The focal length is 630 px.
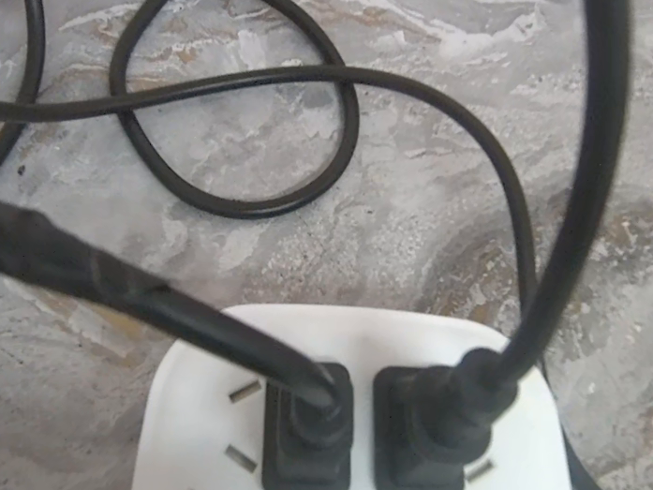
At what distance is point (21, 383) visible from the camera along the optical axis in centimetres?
16.0

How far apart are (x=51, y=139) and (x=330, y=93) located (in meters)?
0.088

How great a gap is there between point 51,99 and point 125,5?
0.041 meters

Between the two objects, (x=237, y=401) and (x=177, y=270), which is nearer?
(x=237, y=401)

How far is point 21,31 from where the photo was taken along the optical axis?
0.202 metres

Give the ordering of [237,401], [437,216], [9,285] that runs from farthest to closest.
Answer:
[437,216]
[9,285]
[237,401]

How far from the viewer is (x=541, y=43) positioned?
23.2cm

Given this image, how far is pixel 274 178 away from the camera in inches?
7.64

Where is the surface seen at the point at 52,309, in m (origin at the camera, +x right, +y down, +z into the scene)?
(-0.074, 0.017, 0.169)

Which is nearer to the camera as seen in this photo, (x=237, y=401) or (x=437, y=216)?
(x=237, y=401)

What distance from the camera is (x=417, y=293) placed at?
186 mm

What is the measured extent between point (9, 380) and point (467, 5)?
0.625 ft

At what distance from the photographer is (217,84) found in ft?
0.641

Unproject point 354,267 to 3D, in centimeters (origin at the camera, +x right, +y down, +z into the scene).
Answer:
(0.8, 0.7, 18.6)

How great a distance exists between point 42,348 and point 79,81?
8.1cm

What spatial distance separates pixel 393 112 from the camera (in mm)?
210

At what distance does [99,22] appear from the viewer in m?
0.208

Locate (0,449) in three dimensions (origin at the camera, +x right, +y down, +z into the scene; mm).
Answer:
(-81, 47, 153)

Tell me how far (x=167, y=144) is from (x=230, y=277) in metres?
0.045

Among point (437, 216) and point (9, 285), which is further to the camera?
point (437, 216)

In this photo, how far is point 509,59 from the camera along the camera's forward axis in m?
0.226

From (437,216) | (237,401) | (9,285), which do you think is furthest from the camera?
(437,216)

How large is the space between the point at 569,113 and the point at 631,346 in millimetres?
78
